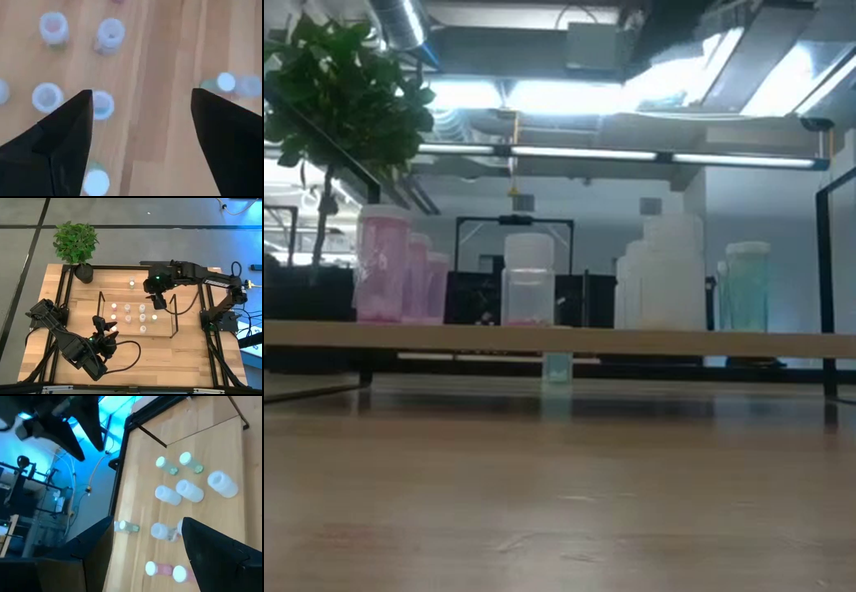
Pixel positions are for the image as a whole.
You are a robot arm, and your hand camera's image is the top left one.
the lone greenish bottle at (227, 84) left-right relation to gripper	Right
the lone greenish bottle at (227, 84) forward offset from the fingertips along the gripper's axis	22.9 cm
